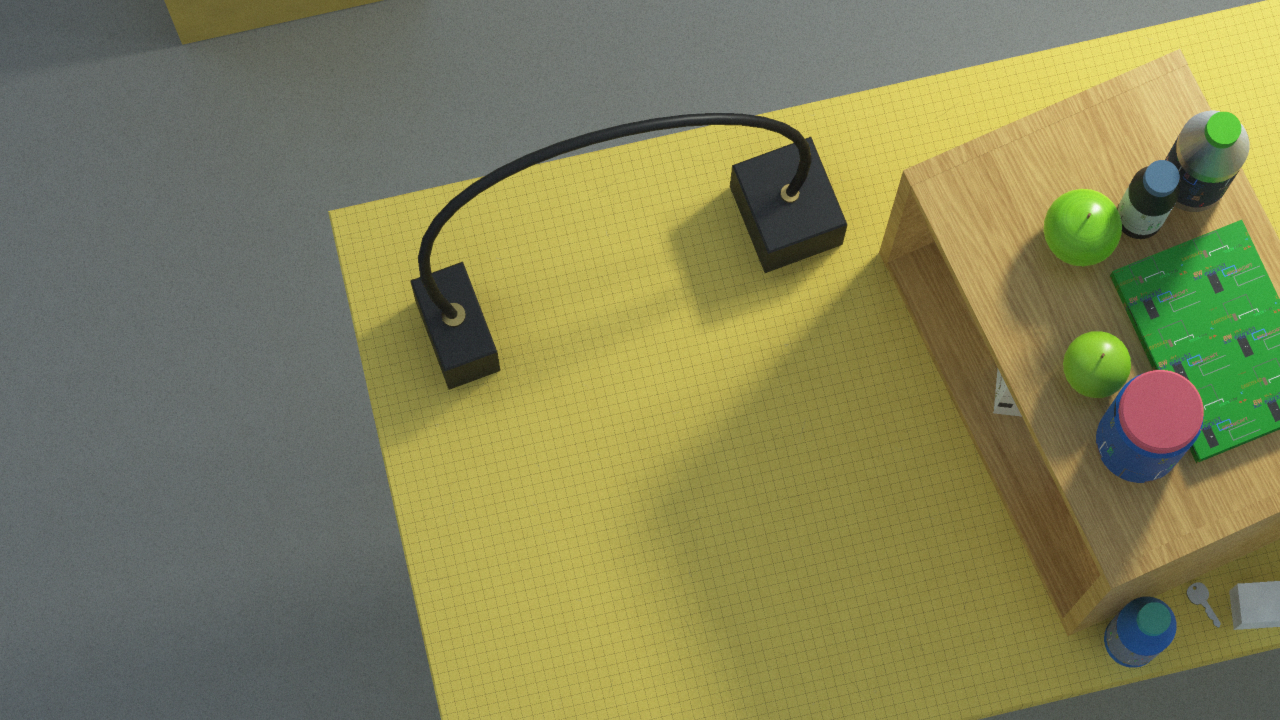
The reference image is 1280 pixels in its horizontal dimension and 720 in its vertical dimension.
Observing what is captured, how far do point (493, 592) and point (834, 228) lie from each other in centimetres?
48.8

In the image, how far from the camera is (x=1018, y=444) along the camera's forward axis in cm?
305.6

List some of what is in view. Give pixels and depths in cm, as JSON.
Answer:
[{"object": "bottle", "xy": [1149, 199], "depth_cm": 274.0}]

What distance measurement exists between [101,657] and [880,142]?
1.204 metres

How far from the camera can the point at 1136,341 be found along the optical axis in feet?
9.229

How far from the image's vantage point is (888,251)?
120.91 inches

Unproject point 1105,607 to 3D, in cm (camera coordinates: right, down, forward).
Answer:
(43.6, 23.2, 290.9)

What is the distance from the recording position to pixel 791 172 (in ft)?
10.038

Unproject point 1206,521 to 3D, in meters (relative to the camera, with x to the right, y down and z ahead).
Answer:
(0.506, 0.144, 2.774)

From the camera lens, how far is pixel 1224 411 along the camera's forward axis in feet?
9.123

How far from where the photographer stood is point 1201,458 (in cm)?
277.0

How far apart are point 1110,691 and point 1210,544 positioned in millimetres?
971

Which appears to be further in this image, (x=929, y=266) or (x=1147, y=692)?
(x=1147, y=692)

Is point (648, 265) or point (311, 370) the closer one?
point (648, 265)

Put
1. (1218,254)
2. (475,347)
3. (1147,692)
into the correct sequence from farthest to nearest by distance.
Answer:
(1147,692) → (475,347) → (1218,254)

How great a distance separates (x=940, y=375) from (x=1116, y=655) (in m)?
0.326

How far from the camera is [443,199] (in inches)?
123.23

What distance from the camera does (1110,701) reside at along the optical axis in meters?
3.715
